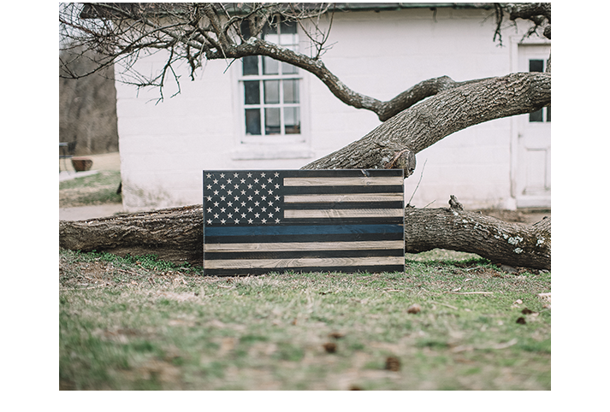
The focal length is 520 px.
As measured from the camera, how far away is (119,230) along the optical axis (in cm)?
448

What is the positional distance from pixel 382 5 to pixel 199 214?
428 centimetres

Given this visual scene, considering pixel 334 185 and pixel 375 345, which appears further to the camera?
pixel 334 185

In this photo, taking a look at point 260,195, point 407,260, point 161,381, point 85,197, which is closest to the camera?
point 161,381

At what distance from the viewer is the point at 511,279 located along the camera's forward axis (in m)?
4.26

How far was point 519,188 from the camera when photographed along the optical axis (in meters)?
7.85

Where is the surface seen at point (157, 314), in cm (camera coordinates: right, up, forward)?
(-89, -66, 314)

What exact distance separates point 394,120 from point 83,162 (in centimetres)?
879

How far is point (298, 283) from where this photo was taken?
3812 mm

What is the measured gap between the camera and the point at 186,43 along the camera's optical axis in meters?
4.48

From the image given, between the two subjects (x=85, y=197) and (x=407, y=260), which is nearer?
(x=407, y=260)

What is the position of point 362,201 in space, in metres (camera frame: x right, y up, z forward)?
(0.44, 0.04, 3.99)

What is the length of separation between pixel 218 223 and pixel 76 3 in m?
1.99

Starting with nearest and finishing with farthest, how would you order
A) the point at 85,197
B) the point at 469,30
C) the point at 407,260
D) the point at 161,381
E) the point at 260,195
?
1. the point at 161,381
2. the point at 260,195
3. the point at 407,260
4. the point at 469,30
5. the point at 85,197

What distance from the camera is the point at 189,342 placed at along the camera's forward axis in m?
2.76

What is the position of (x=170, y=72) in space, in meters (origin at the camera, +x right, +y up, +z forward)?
(-1.89, 1.88, 7.21)

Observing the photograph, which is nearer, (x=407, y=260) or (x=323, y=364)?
(x=323, y=364)

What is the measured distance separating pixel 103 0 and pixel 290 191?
1924mm

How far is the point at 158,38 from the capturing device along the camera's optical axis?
446 cm

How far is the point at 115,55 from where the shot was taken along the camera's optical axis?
4363mm

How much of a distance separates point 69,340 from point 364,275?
82.9 inches

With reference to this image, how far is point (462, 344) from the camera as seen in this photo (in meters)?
2.80

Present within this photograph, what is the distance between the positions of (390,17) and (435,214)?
3.91 meters
